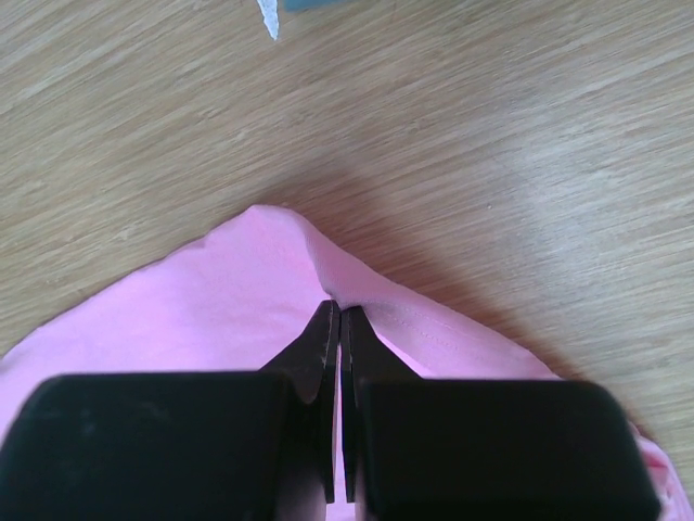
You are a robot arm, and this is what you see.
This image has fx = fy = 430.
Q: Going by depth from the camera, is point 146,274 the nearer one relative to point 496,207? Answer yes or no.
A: No
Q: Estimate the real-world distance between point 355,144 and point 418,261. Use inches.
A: I get 2.6 inches.
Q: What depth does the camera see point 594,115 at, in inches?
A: It's roughly 7.3 inches from the lens.
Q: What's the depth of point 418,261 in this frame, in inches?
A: About 8.7 inches from the camera.
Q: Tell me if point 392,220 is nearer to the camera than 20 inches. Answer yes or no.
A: Yes
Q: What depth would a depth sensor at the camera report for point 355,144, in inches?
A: The depth is 8.2 inches.
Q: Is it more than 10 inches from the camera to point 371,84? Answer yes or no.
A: No
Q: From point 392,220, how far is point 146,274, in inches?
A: My estimate is 5.9 inches.
